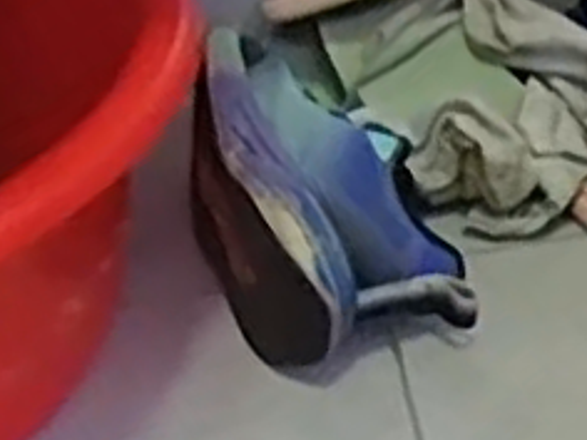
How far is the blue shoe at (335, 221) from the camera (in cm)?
75.2
